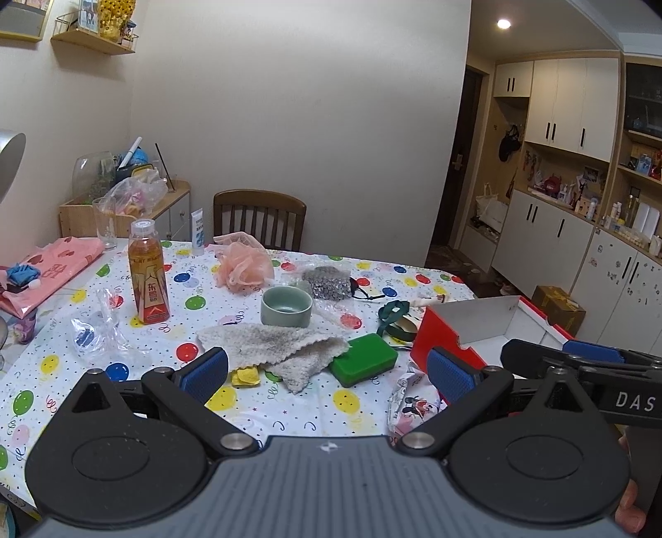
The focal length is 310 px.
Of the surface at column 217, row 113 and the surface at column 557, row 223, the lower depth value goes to the surface at column 217, row 113.
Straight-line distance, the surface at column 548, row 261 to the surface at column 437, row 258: 4 ft.
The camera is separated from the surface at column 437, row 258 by 10 ft.
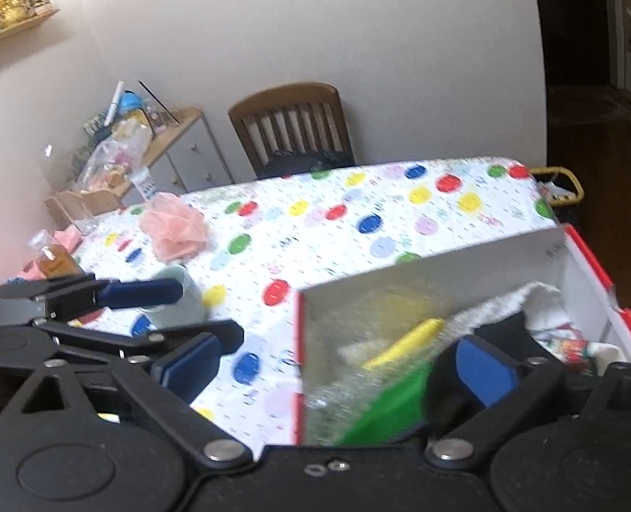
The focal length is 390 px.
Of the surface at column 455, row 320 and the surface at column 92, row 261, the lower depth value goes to the surface at column 455, row 320.
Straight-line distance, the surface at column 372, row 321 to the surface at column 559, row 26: 9 ft.
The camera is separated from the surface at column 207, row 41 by 4 ft.
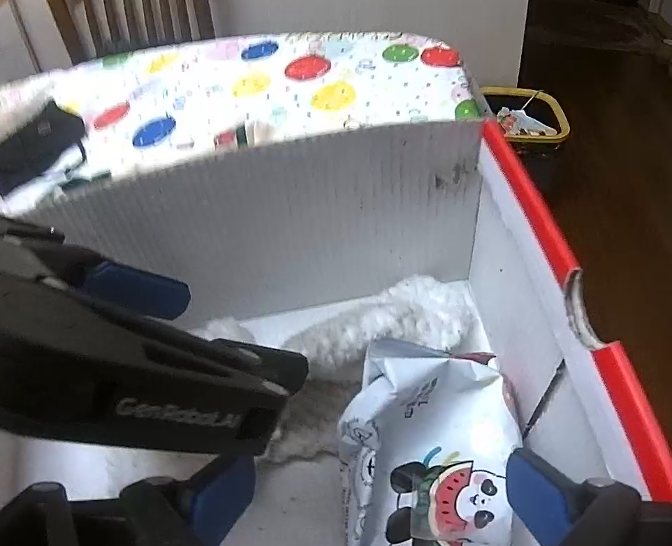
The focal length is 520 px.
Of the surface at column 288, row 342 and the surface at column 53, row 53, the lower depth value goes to the surface at column 288, row 342.
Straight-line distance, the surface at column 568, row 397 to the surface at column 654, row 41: 8 ft.
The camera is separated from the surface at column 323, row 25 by 4 ft.
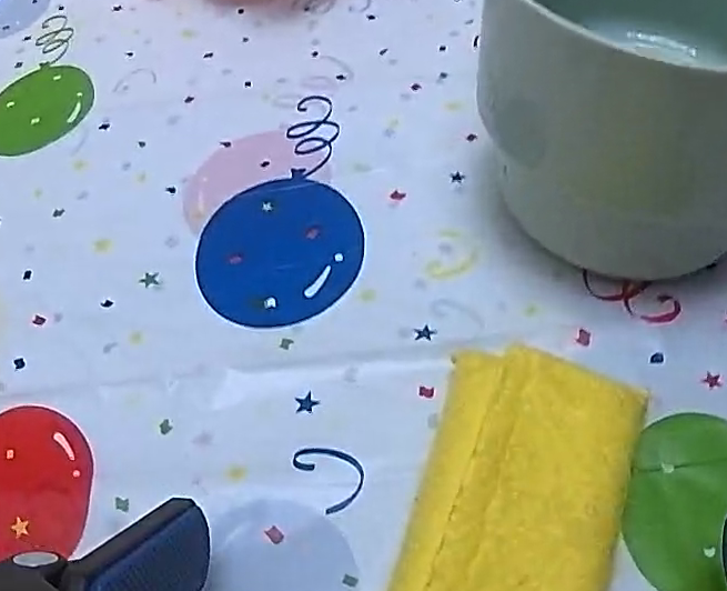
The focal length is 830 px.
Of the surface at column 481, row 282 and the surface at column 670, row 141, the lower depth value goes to the surface at column 670, row 141.
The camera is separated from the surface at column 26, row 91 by 1 ft.
